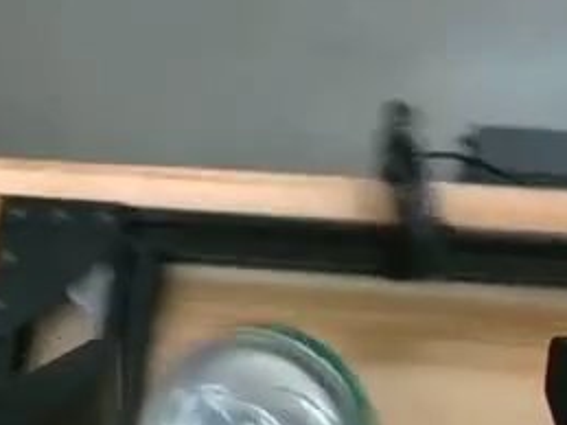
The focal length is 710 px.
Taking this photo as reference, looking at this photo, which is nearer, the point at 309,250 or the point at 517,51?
the point at 309,250

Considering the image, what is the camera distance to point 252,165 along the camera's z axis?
124.3 centimetres

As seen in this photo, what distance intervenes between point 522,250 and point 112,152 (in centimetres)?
106.8

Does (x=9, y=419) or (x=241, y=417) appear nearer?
(x=9, y=419)

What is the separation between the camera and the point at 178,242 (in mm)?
295

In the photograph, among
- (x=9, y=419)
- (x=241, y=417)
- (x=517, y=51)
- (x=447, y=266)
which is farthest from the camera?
(x=517, y=51)

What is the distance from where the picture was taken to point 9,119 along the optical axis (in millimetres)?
1301

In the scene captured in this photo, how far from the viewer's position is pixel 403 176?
28.1 cm

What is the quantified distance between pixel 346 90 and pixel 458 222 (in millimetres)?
1019

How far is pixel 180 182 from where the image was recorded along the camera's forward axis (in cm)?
31.0

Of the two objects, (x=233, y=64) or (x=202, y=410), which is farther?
(x=233, y=64)

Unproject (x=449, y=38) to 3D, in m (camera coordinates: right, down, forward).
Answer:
(0.301, -0.315, 1.306)

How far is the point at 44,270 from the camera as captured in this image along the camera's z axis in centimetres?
28.7

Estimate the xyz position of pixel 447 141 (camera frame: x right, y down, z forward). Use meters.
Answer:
(0.283, -0.122, 1.238)

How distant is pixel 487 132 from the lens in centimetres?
73.4

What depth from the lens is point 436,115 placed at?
49.43 inches

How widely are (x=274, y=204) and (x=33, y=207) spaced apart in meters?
0.101

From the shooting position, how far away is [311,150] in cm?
124.6

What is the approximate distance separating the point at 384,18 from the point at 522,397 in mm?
1137

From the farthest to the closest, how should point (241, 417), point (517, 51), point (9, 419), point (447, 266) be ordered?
point (517, 51) → point (447, 266) → point (241, 417) → point (9, 419)

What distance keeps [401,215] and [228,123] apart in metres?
1.016

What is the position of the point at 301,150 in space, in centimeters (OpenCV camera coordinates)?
(3.0, -10.8, 124.8)

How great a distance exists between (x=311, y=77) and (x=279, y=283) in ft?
3.388
